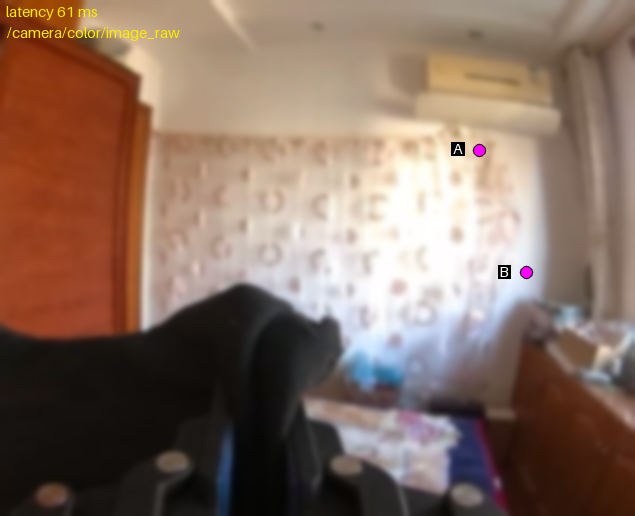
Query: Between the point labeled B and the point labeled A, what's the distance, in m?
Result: 0.75 meters
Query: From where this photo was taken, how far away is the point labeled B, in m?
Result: 2.11 meters
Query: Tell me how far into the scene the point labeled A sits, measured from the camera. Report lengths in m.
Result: 2.12 meters
